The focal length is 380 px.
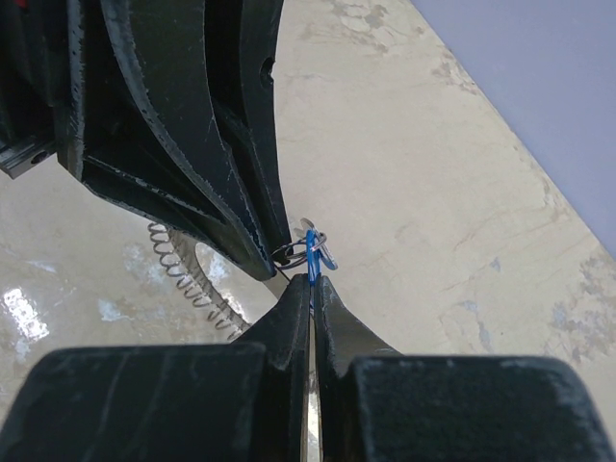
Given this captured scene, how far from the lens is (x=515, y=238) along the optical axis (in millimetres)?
499

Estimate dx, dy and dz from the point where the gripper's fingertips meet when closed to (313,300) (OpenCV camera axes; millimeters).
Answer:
(1, 1, -35)

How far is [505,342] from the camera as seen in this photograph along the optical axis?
45.1cm

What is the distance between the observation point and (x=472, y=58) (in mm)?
545

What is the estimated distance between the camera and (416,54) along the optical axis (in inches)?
21.13

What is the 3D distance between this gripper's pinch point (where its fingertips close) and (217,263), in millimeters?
247

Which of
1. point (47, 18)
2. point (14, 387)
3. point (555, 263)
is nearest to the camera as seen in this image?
point (47, 18)

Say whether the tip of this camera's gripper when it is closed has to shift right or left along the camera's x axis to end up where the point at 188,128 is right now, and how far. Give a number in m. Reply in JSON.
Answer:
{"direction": "left", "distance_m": 0.031}

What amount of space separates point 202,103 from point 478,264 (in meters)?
0.45

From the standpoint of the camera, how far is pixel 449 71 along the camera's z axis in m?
0.55

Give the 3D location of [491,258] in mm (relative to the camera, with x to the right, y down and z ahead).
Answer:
(223, 27, 478)

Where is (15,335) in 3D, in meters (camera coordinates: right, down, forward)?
(-0.250, 0.082, 0.312)

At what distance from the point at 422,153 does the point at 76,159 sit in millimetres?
438

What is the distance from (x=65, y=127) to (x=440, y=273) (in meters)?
0.41

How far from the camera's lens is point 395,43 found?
1.740 ft

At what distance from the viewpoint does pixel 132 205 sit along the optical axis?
14.1 cm

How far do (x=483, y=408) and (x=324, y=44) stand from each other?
20.98 inches

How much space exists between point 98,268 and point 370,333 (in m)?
0.33

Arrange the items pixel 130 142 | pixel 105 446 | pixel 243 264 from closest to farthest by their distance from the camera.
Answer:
pixel 105 446 → pixel 130 142 → pixel 243 264

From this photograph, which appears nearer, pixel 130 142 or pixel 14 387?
pixel 130 142

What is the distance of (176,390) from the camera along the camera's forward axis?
32 mm

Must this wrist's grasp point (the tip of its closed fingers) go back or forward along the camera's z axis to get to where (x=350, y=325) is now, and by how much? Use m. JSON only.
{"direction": "back", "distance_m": 0.057}

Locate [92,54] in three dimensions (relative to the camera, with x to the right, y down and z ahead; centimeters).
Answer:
(-4.6, -3.8, 7.7)

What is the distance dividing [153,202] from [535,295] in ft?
1.61

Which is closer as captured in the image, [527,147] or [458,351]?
[458,351]

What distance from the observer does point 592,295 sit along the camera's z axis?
512 mm

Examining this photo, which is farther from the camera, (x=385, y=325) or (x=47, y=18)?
(x=385, y=325)
